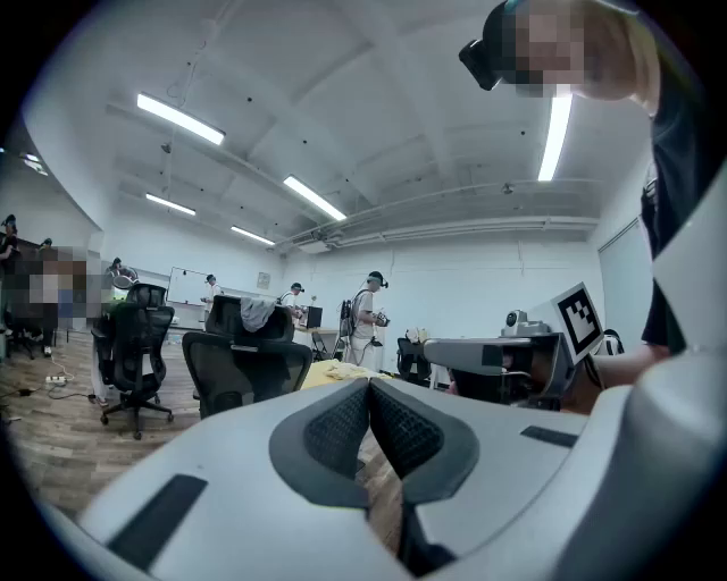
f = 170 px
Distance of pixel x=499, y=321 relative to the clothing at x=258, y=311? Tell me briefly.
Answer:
The estimated distance from pixel x=499, y=321 to the clothing at x=258, y=311 is 332 centimeters.
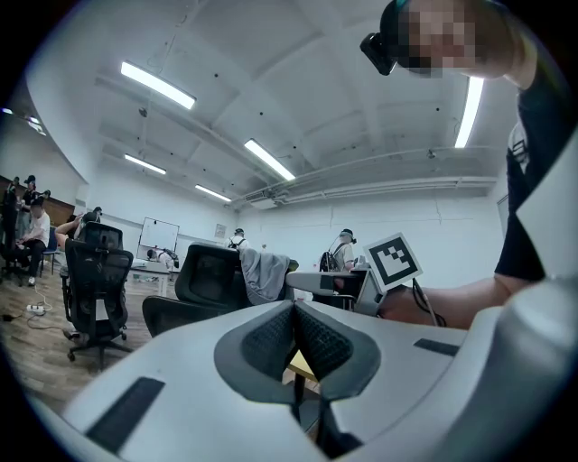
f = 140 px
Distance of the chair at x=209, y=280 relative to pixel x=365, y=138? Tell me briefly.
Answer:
The estimated distance from the chair at x=209, y=280 to pixel x=365, y=138 is 357 centimeters.
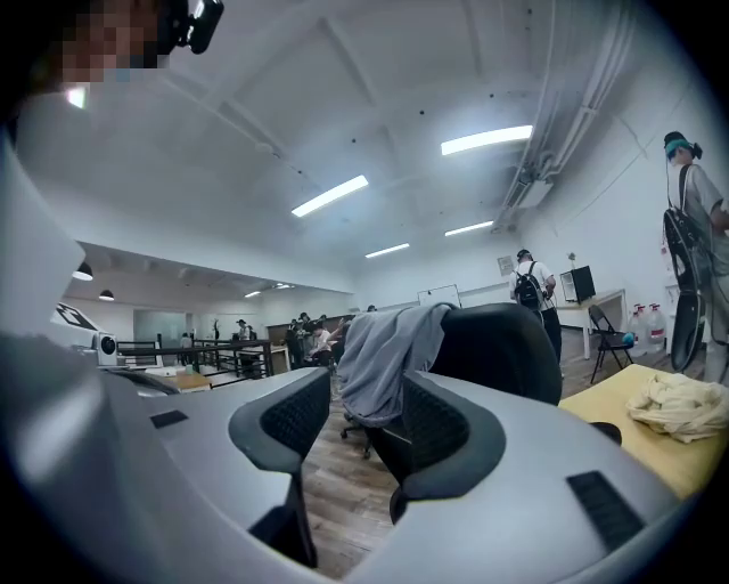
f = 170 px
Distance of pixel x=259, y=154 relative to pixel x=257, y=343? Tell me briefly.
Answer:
The estimated distance from pixel x=259, y=154 to pixel x=257, y=343 is 329 centimeters.
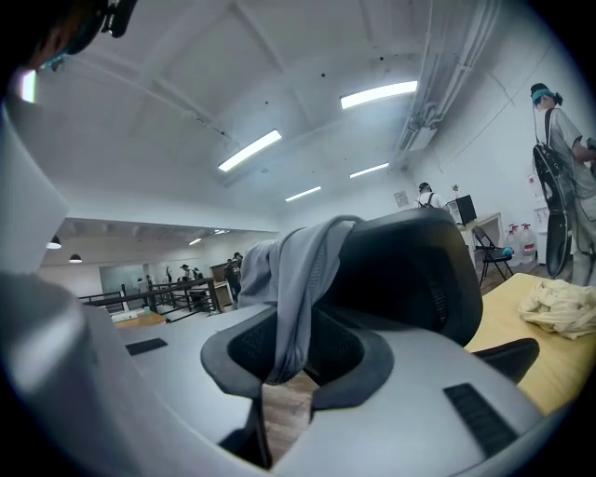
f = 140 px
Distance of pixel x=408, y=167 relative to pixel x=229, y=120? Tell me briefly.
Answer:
The estimated distance from pixel x=408, y=167 to pixel x=229, y=120 is 554 centimeters.
